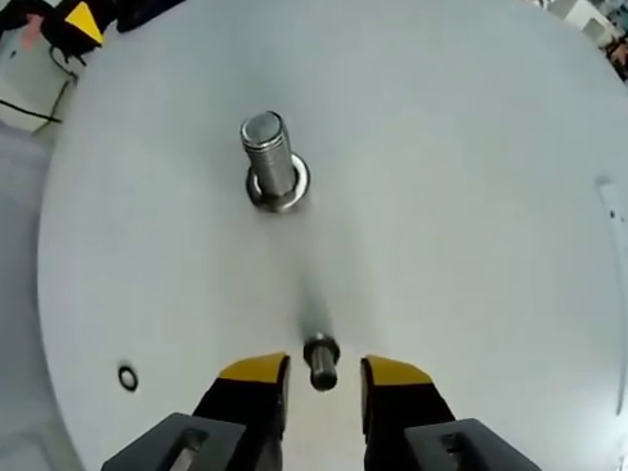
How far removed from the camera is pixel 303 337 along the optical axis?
0.473 feet

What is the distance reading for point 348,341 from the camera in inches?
5.64

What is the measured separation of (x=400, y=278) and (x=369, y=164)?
7.5cm

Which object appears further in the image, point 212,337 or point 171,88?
point 171,88

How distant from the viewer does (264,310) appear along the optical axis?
14.8 cm

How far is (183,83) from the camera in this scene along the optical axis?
0.629 ft

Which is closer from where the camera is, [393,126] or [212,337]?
[212,337]

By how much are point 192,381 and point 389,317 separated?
124 millimetres

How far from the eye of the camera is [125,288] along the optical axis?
15.0 centimetres

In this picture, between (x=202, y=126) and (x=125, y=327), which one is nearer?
(x=125, y=327)

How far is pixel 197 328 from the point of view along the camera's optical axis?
145mm

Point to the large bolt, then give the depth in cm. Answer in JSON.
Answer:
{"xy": [274, 169], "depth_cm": 11.7}

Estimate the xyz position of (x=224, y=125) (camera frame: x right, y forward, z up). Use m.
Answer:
(-0.064, 0.178, 0.079)

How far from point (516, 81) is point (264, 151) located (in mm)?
290

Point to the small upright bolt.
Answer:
[322, 360]

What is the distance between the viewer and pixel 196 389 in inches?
5.35

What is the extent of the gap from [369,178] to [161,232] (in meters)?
0.139

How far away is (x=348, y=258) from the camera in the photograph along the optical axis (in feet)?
0.508

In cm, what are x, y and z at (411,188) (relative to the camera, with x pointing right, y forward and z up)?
(6.2, 16.5, 3.0)
